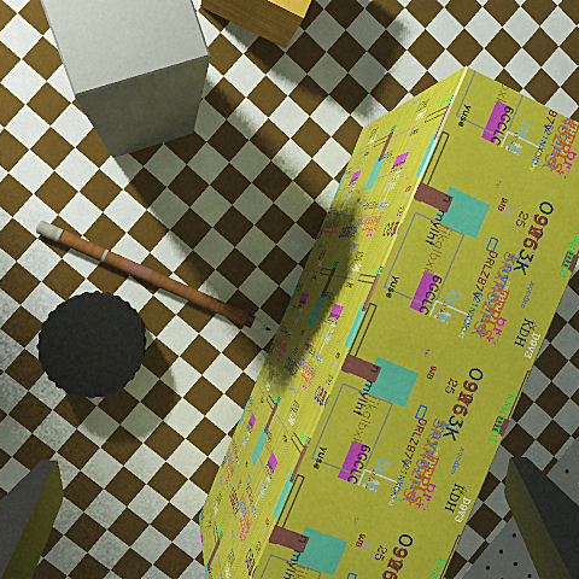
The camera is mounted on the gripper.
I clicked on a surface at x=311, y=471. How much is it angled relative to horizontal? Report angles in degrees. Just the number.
0
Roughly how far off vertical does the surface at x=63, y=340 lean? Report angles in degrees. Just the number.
90
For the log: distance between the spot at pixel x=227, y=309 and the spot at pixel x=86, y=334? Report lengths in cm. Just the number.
8.1
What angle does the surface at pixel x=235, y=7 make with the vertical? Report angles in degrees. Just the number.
0
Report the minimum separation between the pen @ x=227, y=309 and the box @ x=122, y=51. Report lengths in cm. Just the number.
4.9
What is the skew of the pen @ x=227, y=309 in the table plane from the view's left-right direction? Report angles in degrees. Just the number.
25
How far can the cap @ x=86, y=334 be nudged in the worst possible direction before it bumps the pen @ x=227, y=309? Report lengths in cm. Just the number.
1.4
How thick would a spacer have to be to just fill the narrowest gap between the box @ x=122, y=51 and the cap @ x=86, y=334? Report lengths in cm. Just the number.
7.7
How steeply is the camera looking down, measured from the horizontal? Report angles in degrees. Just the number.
79
